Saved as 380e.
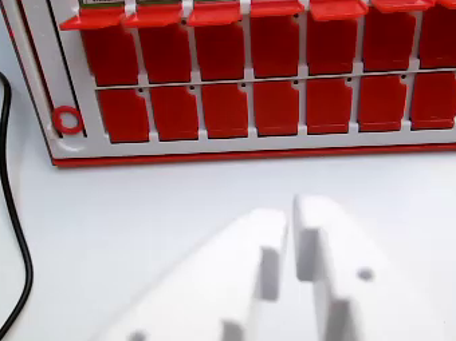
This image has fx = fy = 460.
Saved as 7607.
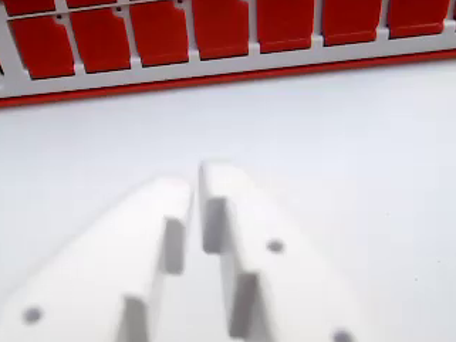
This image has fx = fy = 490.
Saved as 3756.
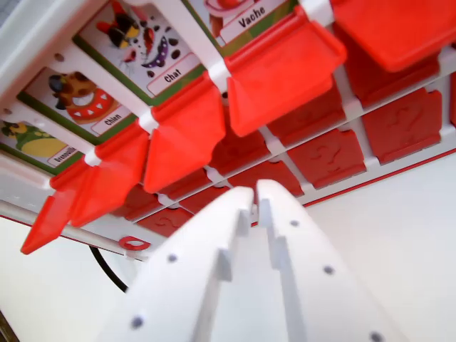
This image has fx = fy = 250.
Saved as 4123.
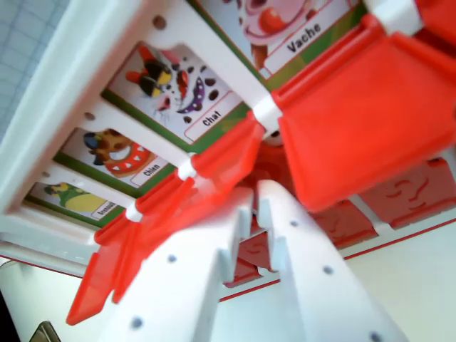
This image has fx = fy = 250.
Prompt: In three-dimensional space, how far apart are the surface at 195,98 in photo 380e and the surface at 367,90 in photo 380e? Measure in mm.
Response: 103 mm

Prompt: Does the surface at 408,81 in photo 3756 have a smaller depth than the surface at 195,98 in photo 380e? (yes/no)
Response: Yes

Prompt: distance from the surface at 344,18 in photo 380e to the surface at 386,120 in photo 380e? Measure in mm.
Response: 78 mm

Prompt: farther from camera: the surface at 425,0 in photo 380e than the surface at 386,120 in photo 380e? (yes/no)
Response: No

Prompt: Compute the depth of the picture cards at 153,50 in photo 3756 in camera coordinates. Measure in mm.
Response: 76 mm

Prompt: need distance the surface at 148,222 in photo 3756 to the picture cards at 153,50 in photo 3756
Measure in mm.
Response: 98 mm

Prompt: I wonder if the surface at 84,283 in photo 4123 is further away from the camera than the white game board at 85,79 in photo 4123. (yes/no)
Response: Yes

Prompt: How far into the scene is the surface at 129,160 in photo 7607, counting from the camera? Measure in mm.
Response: 267 mm

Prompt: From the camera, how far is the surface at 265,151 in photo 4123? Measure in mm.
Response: 73 mm

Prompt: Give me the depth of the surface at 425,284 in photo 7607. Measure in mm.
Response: 260 mm

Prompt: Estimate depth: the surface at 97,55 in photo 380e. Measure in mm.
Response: 267 mm

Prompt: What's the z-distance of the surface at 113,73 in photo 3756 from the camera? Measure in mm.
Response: 81 mm

